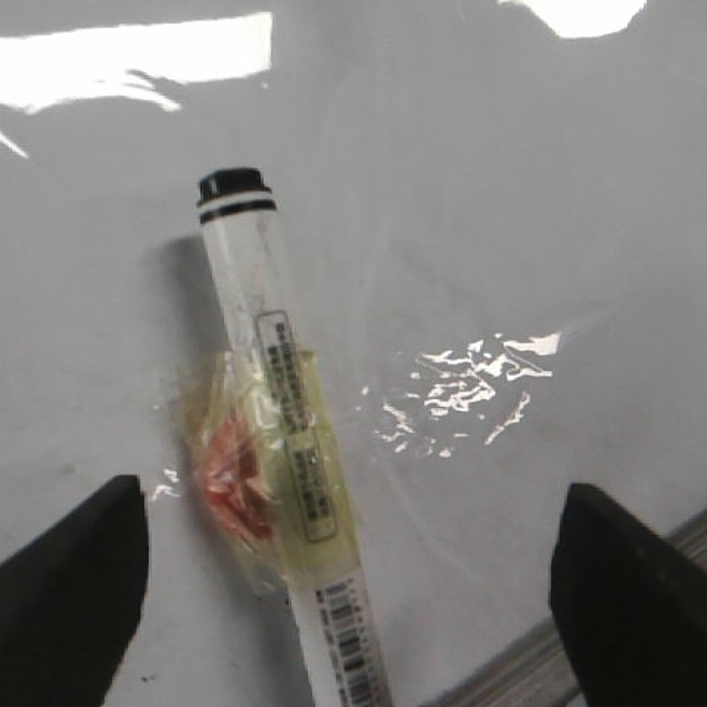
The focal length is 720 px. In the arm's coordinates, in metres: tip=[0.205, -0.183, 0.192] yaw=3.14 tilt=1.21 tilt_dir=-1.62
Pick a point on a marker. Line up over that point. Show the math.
Marker: at (280, 444)
Going straight down, the gripper lands at: (329, 612)
Error right in the image: about -0.013 m
Error up in the image: about 0.020 m
Image right, in the arm's axes = (cos(yaw), sin(yaw)) = (cos(3.14), sin(3.14)) = (-1.000, 0.002)
Image up, in the arm's axes = (-sin(yaw), cos(yaw)) = (-0.002, -1.000)
Move = error right * image right + error up * image up = -0.013 * (-1.000, 0.002) + 0.020 * (-0.002, -1.000) = (0.013, -0.020) m
Goal = tip + move = (0.205, -0.183) + (0.013, -0.020) = (0.218, -0.203) m
Distance to move = sqrt(0.013^2 + (-0.020)^2) = 0.024 m
Lined up before the move (within 0.02 m)? 0.024 >= 0.02, so no
